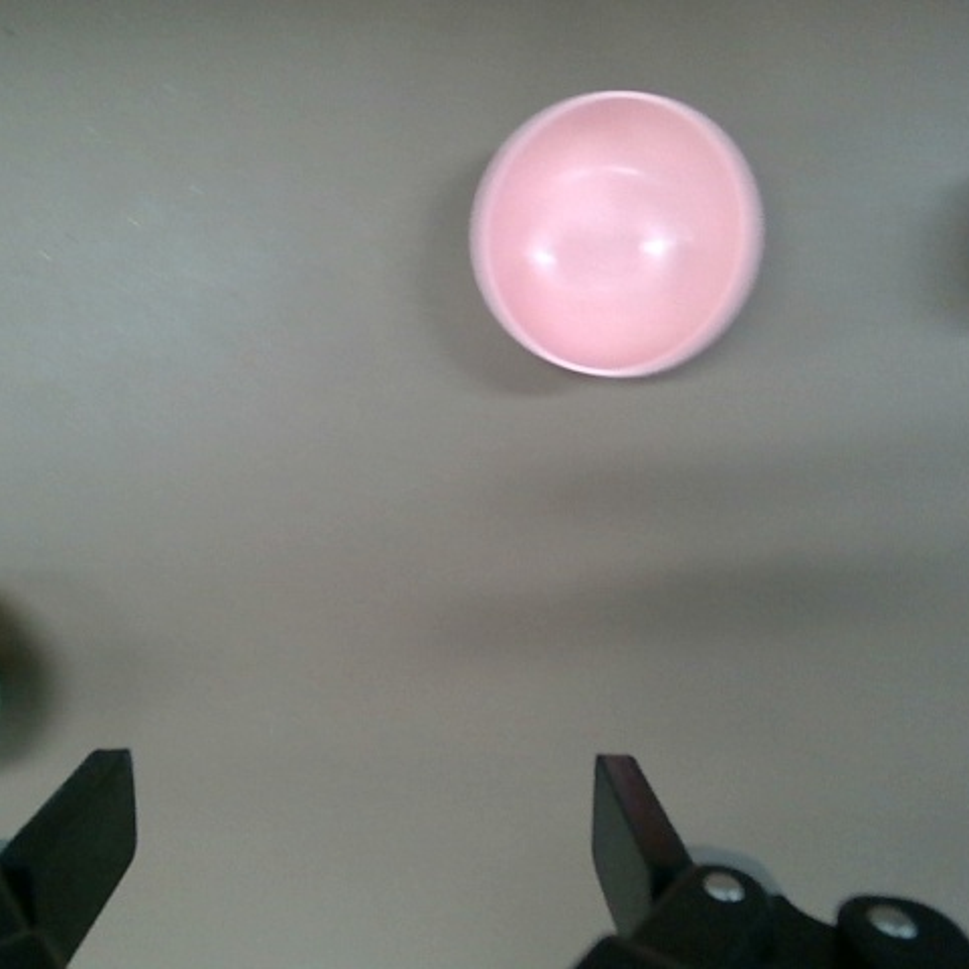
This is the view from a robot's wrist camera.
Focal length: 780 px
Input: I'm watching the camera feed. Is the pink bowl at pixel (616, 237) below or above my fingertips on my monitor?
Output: above
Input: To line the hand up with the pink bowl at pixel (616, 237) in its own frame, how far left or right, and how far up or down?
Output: right: 118mm; up: 164mm
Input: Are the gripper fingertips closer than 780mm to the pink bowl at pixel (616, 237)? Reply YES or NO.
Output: YES
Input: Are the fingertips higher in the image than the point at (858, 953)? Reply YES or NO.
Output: YES
